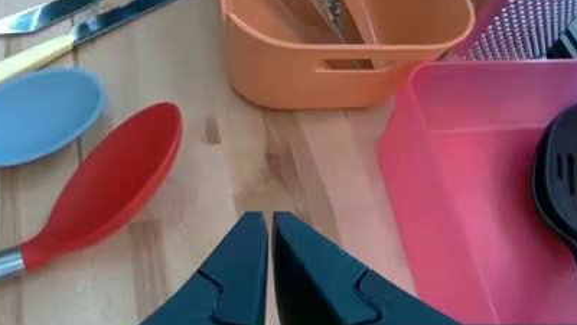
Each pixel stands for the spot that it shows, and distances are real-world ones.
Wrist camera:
The segment joining pixel column 309, row 221 and pixel column 175, row 215 has a length of eight centimetres.
The depth of pixel column 309, row 221 is twenty-nine centimetres.
Along the camera's viewing axis, pixel column 146, row 129 is twenty-five centimetres out.
The distance between the lens and pixel column 339, row 228 is twenty-nine centimetres.
A straight line from pixel column 146, row 129 to pixel column 302, row 204 would be ten centimetres long.
